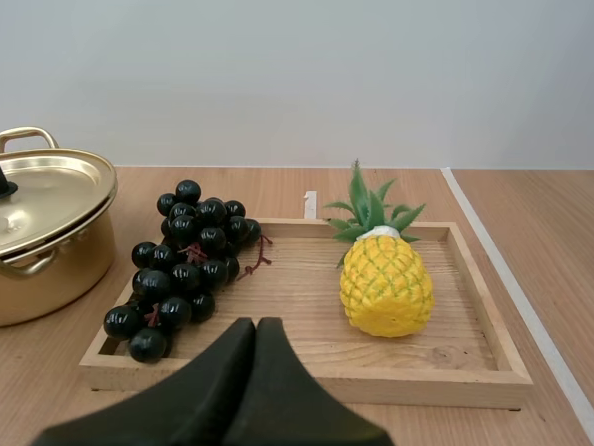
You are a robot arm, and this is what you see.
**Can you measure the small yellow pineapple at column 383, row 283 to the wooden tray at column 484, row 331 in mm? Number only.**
89

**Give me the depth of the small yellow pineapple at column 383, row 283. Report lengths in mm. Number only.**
224

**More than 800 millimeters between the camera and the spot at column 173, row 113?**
No.

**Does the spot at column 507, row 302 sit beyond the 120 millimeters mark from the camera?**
Yes.

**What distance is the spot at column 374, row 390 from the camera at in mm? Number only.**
220

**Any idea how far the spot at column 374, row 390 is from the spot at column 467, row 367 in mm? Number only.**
63

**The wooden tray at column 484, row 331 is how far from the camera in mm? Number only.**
254

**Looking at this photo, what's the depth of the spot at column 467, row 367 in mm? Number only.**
236

